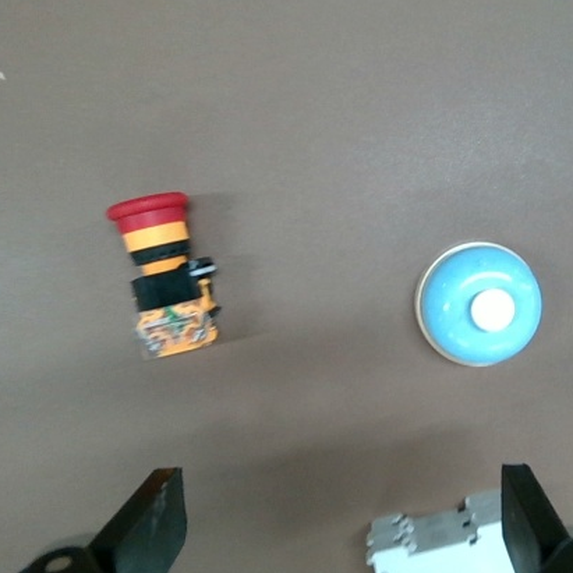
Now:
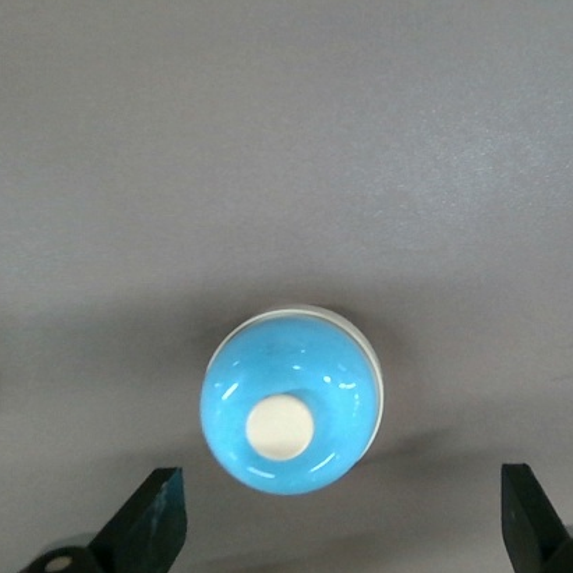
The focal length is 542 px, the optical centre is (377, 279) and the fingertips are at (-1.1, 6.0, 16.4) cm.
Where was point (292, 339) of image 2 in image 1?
[487, 257]
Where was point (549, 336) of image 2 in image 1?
out of view
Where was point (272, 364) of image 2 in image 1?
[480, 272]
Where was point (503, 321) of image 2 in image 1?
out of view
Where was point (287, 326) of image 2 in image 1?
[481, 250]
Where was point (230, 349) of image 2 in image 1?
[446, 268]
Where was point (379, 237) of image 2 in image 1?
[524, 193]
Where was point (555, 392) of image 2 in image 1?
out of view
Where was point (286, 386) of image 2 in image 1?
[491, 285]
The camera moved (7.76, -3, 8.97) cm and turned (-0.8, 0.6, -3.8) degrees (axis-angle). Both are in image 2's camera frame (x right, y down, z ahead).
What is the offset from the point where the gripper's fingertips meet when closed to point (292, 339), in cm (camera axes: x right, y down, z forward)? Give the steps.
Match in image 1: (487, 257)
Lens distortion: small
Without the rotation = (487, 257) rotated by (0.8, -0.6, 3.8) degrees = (483, 257)
Parallax in x = 483 − 292 = 191 px
Pixels from centre = 483 − 377 = 106 px
Depth = (focal length × move right − pixels from centre × move ahead) ÷ parallax = (542 × 7.76 − 106 × 8.97) ÷ 191 = (4205.92 − 950.82) ÷ 191 = 3255.1 ÷ 191 = 17.0 cm
Right of the camera = (x − centre x) × depth ÷ focal length = (292 − 377) × 17.0 ÷ 542 = -2.7 cm
Down from the camera = (y − centre y) × depth ÷ focal length = (339 − 279) × 17.0 ÷ 542 = 1.9 cm
From the fingertips = (right, down, depth) − fingertips = (-2.7, 1.9, 17.0) − (-1.1, 6.0, 16.4) = (-1.6, -4.1, 0.6) cm
Between the fingers? no
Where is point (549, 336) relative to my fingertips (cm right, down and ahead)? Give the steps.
Match in image 1: out of view, so can't triangulate
Depth ≈ 20.0 cm
Right of the camera = (x − centre x) × depth ÷ focal length = (549 − 377) × 20.0 ÷ 542 = 6.3 cm
Down from the camera = (y − centre y) × depth ÷ focal length = (336 − 279) × 20.0 ÷ 542 = 2.1 cm
From the fingertips = (right, down, depth) − fingertips = (6.3, 2.1, 20.0) − (-1.1, 6.0, 16.4) = (7.4, -3.9, 3.6) cm
Between the fingers? no
